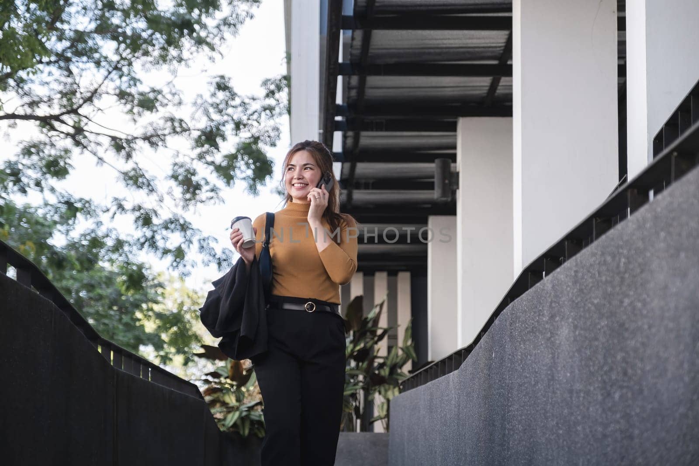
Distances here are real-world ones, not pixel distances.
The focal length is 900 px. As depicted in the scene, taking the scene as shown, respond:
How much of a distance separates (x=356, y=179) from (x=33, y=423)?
9872 mm

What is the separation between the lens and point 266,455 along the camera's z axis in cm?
328

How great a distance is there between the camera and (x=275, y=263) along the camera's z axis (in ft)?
11.2

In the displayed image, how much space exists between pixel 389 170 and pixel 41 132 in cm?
566

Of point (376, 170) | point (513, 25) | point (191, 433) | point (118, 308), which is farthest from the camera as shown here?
point (118, 308)

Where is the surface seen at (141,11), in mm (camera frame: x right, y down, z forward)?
(-3273, -3483, 14172)

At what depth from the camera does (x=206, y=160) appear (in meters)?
16.3

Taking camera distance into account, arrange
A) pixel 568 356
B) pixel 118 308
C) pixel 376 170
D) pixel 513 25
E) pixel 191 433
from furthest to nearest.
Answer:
1. pixel 118 308
2. pixel 376 170
3. pixel 191 433
4. pixel 513 25
5. pixel 568 356

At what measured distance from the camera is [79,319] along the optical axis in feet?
13.9

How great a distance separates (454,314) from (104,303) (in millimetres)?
6679

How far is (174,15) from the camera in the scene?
48.0ft

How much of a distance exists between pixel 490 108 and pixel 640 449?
26.6 feet

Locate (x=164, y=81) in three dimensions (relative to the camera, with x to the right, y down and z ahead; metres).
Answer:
(-3.20, -2.62, 15.62)

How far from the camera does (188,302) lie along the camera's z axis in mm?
33875

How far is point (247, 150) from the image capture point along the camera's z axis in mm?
16391

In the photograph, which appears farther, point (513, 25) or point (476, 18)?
point (476, 18)

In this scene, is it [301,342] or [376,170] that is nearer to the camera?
[301,342]

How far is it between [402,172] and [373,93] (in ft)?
9.68

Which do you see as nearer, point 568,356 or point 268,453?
point 568,356

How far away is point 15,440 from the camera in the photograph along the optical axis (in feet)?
10.1

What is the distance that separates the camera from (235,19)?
54.7 feet

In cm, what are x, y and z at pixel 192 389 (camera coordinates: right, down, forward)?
(-142, 142, 813)

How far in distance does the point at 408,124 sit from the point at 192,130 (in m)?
6.87
